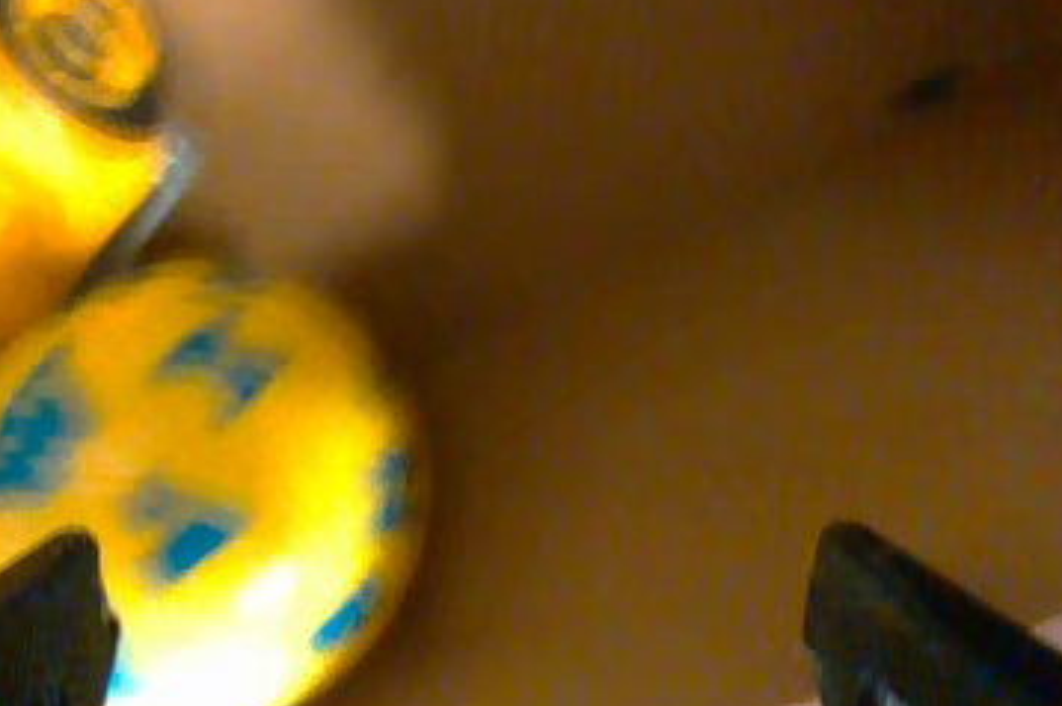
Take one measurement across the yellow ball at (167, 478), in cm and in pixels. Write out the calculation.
True size ≈ 6.2 cm
Opposite edges: (28, 336), (350, 664)
Size in the image = √((350 − 28)² + (664 − 336)²) = 460 px
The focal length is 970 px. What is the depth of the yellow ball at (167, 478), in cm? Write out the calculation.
Distance = focal length × true size ÷ size in the image = 970 × 6.2 ÷ 460 = 13.1 cm
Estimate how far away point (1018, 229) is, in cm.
13.1
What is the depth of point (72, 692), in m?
0.087
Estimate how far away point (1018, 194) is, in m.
0.135
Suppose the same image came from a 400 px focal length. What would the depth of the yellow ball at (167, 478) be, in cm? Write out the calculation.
Distance = focal length × true size ÷ size in the image = 400 × 6.2 ÷ 460 = 5.4 cm
